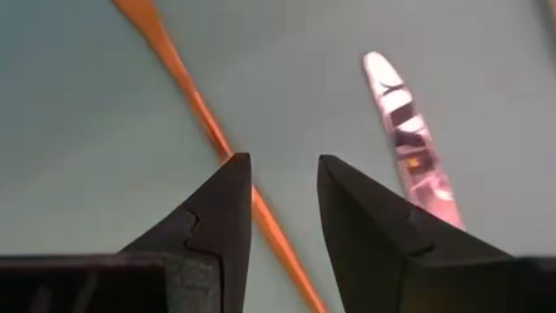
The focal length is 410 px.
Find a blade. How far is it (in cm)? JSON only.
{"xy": [425, 178], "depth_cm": 18.1}
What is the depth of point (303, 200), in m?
0.18
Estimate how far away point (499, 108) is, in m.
0.18
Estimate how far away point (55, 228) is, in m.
0.17
